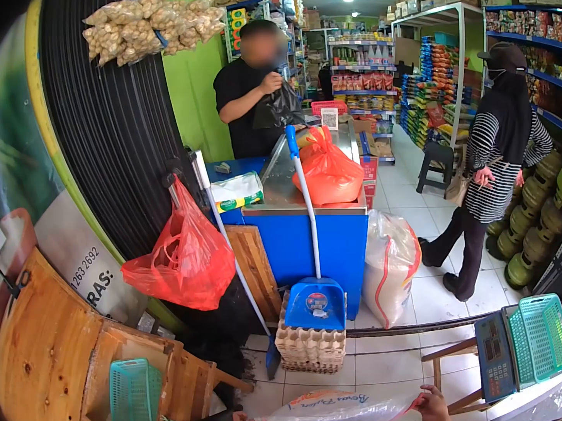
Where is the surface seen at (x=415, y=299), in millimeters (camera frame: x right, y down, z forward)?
(860, 573, 1276)

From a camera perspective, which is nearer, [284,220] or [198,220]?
[198,220]

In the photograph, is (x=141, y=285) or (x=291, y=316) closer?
(x=141, y=285)

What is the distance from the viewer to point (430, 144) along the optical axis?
2.262 metres

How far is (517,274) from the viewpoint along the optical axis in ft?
3.200

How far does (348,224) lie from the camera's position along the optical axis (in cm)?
82.7

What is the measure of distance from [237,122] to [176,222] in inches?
29.39

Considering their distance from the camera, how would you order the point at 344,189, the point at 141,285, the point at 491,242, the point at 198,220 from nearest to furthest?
the point at 141,285 < the point at 198,220 < the point at 344,189 < the point at 491,242

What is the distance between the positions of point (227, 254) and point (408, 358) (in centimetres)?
112.6

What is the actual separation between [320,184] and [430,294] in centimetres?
115.5

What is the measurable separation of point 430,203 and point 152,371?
240.6cm

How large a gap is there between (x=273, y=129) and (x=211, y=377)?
1145 millimetres

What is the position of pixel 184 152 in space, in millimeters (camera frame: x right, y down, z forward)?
(-290, -172, 652)

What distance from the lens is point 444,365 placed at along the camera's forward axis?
904 millimetres

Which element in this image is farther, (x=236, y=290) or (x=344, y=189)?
(x=236, y=290)

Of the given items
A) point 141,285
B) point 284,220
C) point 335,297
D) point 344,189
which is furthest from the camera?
point 335,297

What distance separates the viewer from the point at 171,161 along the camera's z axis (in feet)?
2.120

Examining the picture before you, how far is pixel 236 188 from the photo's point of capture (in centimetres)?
90.5

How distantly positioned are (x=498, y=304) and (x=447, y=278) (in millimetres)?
456

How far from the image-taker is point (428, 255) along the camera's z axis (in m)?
1.419

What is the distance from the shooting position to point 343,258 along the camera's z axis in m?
0.961

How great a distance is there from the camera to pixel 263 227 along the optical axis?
36.88 inches

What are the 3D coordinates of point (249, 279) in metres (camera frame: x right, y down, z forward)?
(-0.160, 0.334, 1.123)
